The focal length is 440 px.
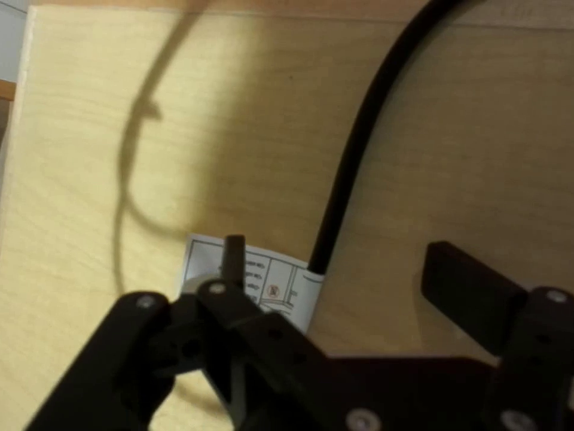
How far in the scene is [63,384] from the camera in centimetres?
8.3

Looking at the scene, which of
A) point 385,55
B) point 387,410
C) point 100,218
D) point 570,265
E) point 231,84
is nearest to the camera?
point 387,410

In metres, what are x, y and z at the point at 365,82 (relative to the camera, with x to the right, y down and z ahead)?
(0.031, -0.053, 0.177)

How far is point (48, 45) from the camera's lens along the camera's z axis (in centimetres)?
26.2

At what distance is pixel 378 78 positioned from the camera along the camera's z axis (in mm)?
169

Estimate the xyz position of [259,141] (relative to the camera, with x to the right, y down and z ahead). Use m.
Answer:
(-0.013, -0.033, 0.198)

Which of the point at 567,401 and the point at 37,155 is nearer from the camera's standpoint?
the point at 567,401

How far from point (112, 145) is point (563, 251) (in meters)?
0.213

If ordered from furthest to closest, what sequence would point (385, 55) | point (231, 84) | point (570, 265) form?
point (231, 84)
point (385, 55)
point (570, 265)

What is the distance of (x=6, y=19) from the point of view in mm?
841

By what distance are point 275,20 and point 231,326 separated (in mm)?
147

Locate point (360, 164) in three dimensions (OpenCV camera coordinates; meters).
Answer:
(0.029, -0.020, 0.178)

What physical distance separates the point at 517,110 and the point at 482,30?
0.031 metres

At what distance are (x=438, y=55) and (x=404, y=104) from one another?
0.020 metres

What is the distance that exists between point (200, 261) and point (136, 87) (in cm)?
10.1

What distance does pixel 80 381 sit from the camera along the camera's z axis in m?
0.084

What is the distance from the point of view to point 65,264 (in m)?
0.257

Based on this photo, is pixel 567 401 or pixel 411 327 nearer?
pixel 567 401

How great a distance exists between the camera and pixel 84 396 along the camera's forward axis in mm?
80

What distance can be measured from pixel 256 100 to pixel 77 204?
0.130 meters

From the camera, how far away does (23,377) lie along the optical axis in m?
0.275

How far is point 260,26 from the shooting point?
19.7 cm

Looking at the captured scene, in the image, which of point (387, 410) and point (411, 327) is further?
point (411, 327)
